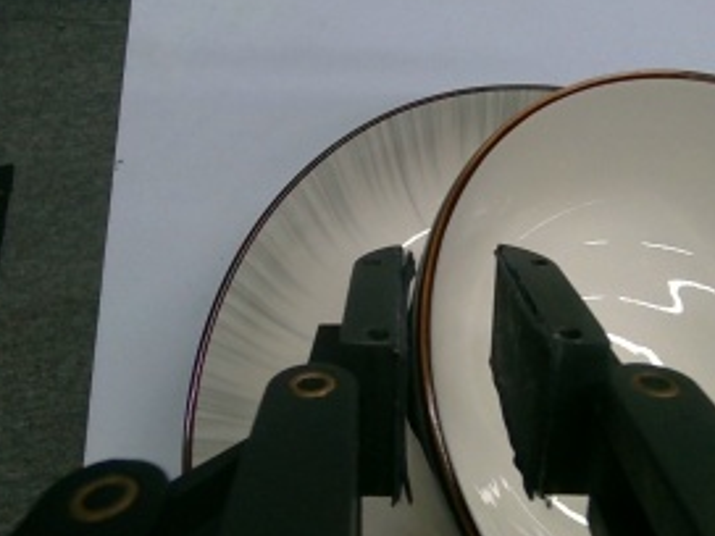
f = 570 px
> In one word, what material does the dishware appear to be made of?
Ceramic
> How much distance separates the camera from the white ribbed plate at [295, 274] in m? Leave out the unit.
0.142
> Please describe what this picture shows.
A black two-fingered gripper is positioned over the rim of a glossy, brown-edged white bowl, which overlaps a pale plate with a dark rim on a white sheet.
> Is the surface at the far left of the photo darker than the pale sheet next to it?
Yes, it is darker.
